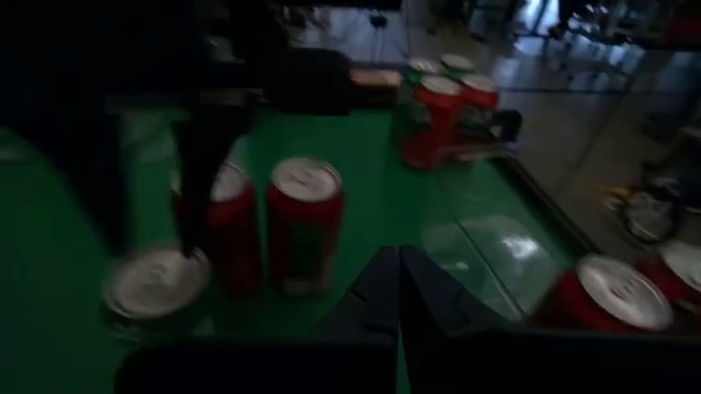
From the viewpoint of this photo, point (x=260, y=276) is 33.7 centimetres away.
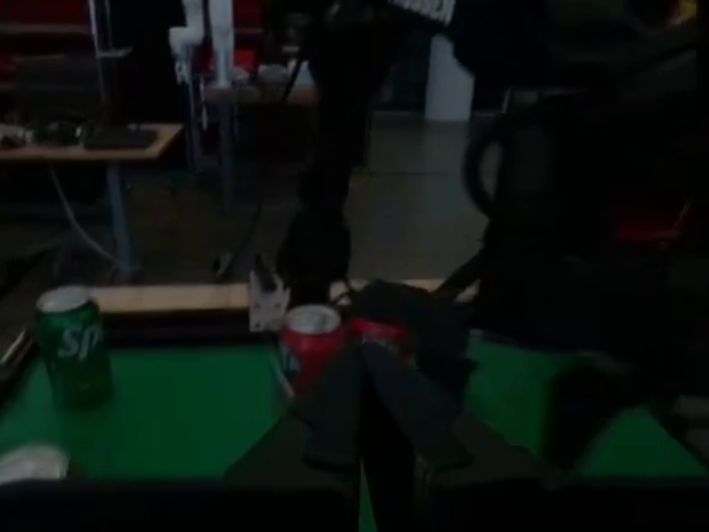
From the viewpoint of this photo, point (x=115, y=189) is 246.0 centimetres away.
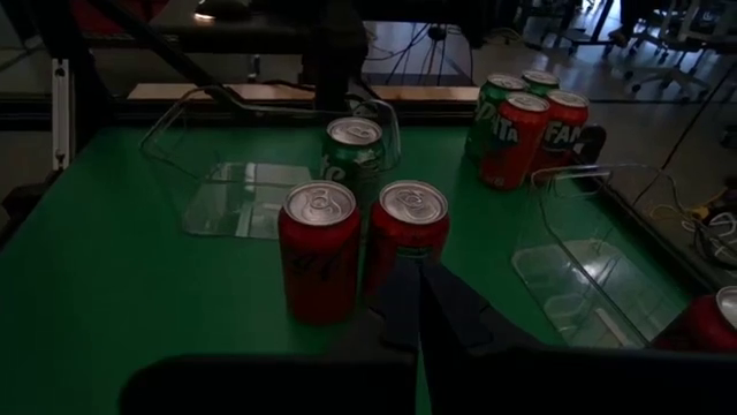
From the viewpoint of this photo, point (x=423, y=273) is 9.2 centimetres away.
